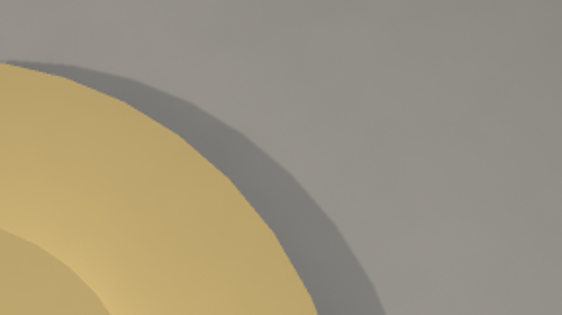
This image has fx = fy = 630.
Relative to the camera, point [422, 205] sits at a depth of 9.4 in.
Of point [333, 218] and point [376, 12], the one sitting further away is point [376, 12].
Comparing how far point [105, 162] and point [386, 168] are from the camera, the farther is point [386, 168].
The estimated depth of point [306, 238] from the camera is 8.8 in.
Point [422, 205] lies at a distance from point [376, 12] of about 3.4 in.
